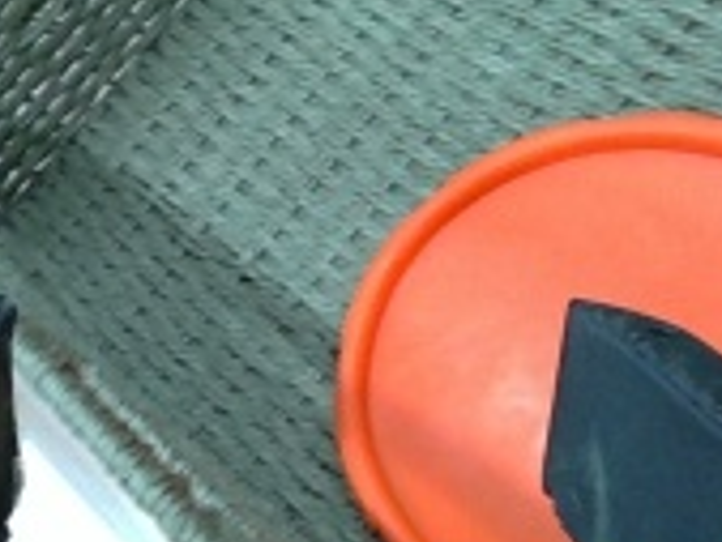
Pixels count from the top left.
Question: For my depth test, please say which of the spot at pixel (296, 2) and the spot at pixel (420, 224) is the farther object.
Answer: It would be the spot at pixel (296, 2).

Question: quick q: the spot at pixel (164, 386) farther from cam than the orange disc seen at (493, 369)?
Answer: Yes

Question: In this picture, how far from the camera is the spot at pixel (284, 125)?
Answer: About 35.2 cm from the camera.

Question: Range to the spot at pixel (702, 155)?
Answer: It's about 27.2 cm away.

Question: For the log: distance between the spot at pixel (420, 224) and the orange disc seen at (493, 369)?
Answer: Best guess: 4.8 cm.

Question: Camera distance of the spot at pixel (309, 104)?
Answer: It's 35.4 cm away.

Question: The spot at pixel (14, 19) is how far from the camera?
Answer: About 33.6 cm.

